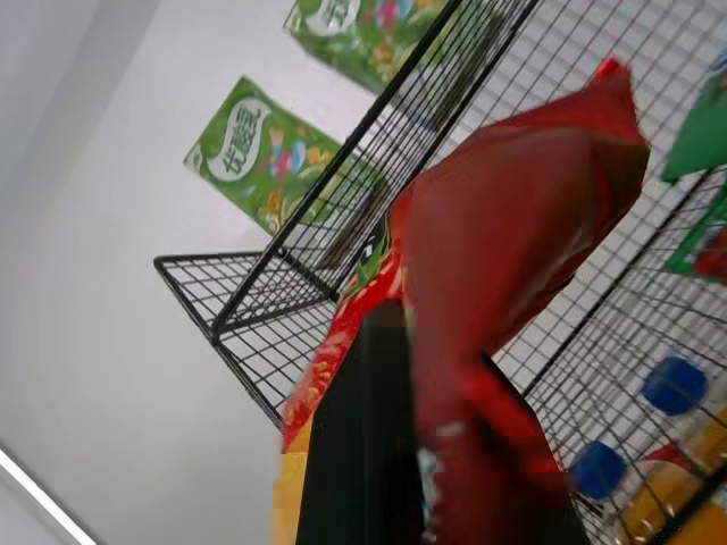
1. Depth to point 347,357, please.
~7.4 cm
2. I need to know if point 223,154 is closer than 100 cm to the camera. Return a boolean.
true
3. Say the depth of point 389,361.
~7.0 cm
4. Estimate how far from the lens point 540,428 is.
~6.9 cm
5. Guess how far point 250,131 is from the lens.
~57.1 cm
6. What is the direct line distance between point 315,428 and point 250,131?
~55.7 cm
